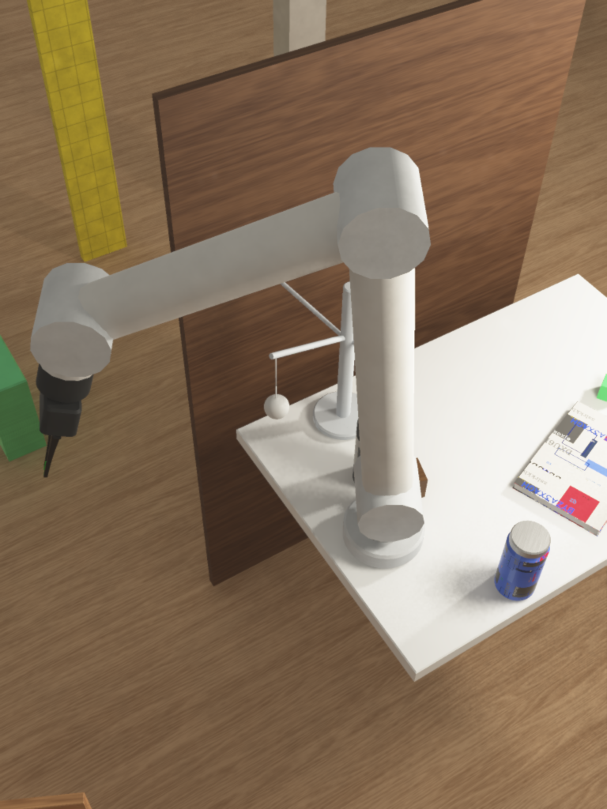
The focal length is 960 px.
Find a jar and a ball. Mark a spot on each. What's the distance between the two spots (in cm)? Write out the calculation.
Jar: at (522, 560), depth ≈ 138.5 cm
Ball: at (277, 406), depth ≈ 150.1 cm
Difference in the image plane ≈ 41.9 cm
Depth difference = 150.1 - 138.5 = 11.6 cm
Straight-line distance = sqrt(difference in the image plane^2 + depth difference^2) = sqrt(41.9^2 + 11.6^2) = 43.5 cm
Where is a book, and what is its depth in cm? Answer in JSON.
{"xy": [572, 470], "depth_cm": 161.6}
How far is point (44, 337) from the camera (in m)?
1.17
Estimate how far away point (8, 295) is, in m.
3.02
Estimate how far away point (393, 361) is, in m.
1.19
